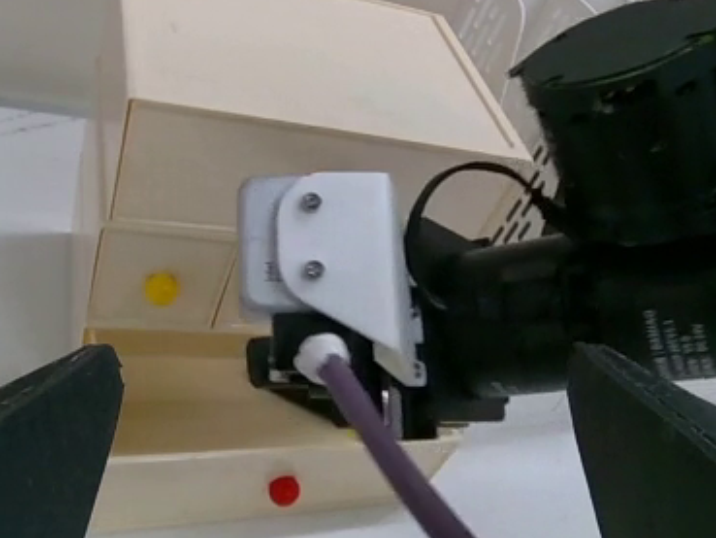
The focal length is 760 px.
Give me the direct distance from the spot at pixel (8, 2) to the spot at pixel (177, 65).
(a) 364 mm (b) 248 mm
a
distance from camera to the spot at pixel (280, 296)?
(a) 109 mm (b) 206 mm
b
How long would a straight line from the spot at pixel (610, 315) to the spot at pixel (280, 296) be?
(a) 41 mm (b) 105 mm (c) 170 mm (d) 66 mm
b
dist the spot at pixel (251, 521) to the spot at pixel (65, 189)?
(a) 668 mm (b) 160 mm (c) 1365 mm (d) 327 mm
d
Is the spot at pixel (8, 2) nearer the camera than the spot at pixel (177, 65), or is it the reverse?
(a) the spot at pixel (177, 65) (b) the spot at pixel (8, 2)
a
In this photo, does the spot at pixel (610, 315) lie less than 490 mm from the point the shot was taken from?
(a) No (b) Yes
b
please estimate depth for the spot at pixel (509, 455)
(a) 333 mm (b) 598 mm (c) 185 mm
b
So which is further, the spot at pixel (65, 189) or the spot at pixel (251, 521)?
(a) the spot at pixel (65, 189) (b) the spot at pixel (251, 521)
a
